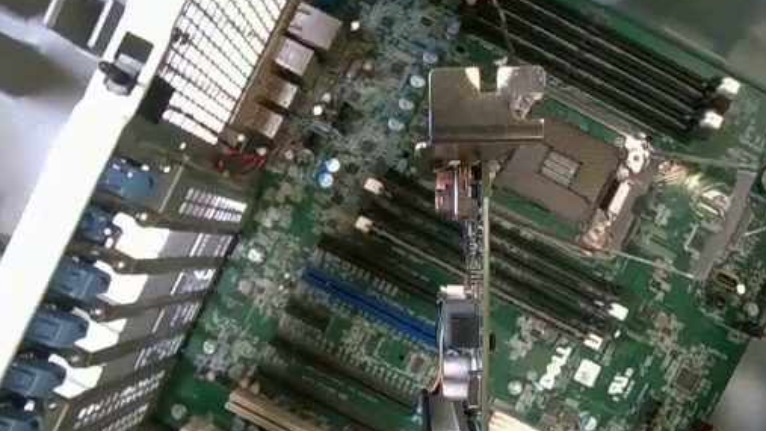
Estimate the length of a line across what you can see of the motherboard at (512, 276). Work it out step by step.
Actual size ≈ 28.8 cm
Edge pixels: (261, 161), (729, 377)
Size in the image = √((729 - 261)² + (377 - 161)²) = 515 px
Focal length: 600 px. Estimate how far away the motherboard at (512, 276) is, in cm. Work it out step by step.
Distance from the camera = focal length · actual size / size in the image = 600 · 28.8 / 515 = 33.6 cm
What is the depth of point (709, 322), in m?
0.332
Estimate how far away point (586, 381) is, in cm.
33.4
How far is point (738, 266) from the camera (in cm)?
33.1
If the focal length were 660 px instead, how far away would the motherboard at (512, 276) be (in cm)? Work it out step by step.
Distance from the camera = focal length · actual size / size in the image = 660 · 28.8 / 515 = 36.9 cm
